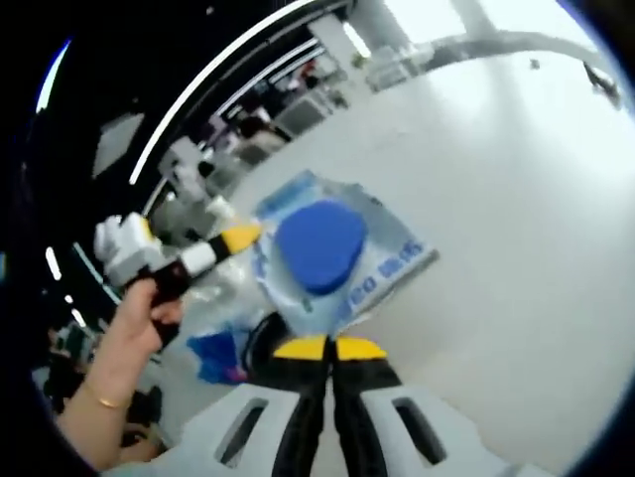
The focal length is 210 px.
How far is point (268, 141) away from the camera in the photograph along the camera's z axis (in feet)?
6.115

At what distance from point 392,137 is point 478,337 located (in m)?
0.396

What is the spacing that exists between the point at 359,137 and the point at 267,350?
49.6cm

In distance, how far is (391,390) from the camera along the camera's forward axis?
0.056 m

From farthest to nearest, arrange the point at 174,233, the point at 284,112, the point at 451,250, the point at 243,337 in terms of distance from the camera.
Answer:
the point at 174,233 → the point at 284,112 → the point at 243,337 → the point at 451,250

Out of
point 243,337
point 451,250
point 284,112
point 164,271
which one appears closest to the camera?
point 164,271

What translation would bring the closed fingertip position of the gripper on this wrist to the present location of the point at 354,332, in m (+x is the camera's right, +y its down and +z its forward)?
(0.015, 0.028, 0.054)

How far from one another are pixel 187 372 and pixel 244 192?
0.700 meters

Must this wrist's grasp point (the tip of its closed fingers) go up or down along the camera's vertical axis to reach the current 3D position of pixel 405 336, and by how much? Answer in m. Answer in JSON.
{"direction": "down", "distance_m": 0.022}

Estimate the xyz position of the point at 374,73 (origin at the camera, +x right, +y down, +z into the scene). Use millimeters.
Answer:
(653, -2296, 2135)

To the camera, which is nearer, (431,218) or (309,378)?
(309,378)

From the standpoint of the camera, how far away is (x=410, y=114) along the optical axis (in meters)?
0.420

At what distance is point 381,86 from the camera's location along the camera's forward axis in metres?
2.263

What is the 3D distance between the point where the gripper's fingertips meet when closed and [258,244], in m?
0.123

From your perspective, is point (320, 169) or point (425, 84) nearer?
point (320, 169)

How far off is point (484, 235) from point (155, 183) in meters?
5.473

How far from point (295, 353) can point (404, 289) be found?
0.427 ft

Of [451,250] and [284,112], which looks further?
[284,112]

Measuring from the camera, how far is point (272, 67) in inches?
161.12

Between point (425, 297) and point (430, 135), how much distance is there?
0.303 m

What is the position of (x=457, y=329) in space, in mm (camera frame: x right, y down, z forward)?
(101, 67, 130)

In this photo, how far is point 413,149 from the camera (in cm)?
31.6

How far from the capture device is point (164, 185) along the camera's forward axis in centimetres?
365.2

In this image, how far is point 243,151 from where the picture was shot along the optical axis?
196.5 cm

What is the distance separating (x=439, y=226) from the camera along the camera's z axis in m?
0.200

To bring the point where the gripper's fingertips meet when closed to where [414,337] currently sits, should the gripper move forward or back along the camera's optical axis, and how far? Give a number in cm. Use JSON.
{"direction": "forward", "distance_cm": 1.9}

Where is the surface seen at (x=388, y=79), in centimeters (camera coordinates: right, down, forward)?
(85.3, -224.3, 217.4)
